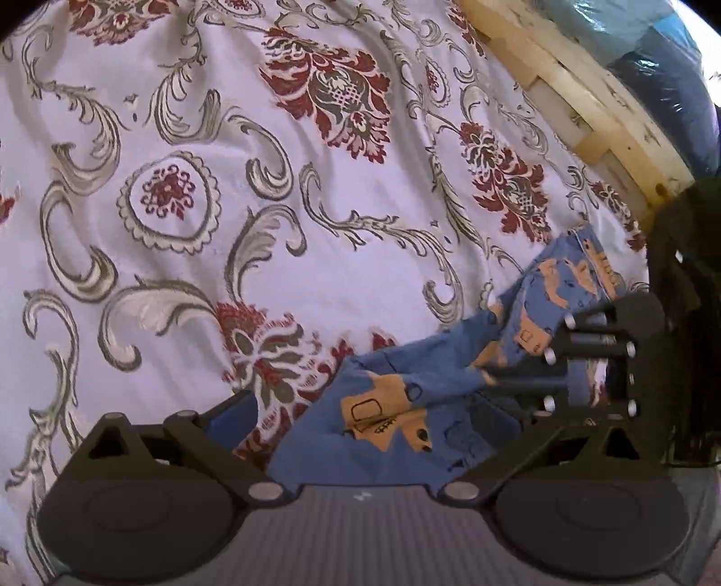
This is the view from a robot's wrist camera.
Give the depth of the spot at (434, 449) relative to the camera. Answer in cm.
It's about 19.6 centimetres away.
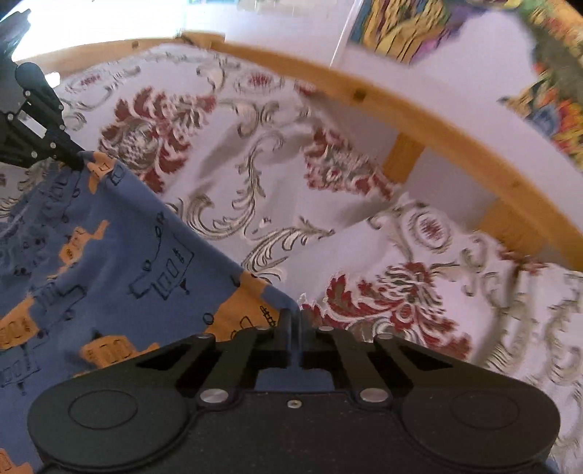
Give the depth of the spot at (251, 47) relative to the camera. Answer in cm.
It's about 46.2 centimetres away.
